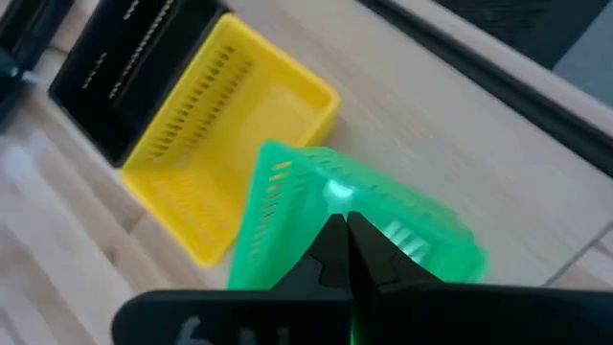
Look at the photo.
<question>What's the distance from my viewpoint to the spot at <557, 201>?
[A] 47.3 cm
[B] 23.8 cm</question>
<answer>B</answer>
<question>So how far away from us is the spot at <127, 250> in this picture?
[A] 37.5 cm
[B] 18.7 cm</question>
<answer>A</answer>
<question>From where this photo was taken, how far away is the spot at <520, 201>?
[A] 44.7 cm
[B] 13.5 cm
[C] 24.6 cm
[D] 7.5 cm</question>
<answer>C</answer>
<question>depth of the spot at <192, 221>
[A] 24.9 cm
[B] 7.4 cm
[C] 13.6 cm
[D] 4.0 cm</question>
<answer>A</answer>
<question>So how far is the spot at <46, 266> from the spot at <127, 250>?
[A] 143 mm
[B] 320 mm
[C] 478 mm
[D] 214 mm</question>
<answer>A</answer>
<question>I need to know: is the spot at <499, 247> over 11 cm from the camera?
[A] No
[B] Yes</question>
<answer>B</answer>
